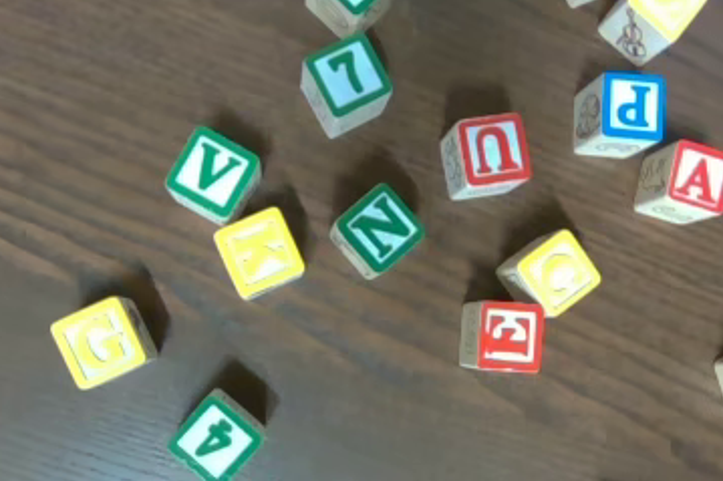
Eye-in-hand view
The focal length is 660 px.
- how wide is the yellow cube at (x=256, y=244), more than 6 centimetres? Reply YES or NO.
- NO
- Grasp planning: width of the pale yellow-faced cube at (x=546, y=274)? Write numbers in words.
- four centimetres
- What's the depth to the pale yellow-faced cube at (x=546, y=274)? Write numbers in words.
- twenty-nine centimetres
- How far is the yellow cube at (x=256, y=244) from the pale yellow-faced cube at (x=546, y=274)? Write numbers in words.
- thirteen centimetres
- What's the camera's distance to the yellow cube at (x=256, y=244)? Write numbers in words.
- twenty-eight centimetres
